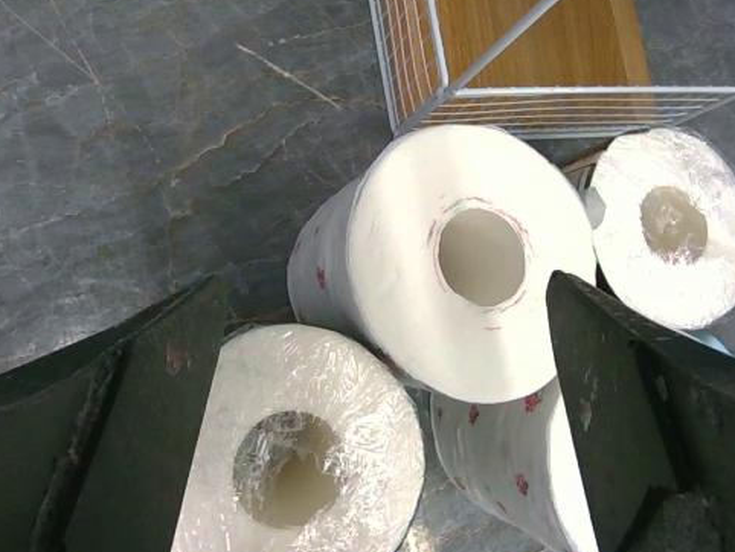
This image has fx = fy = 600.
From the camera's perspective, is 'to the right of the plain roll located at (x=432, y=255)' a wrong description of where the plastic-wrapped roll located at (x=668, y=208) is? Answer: no
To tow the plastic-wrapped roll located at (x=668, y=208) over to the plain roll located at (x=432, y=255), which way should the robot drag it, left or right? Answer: left
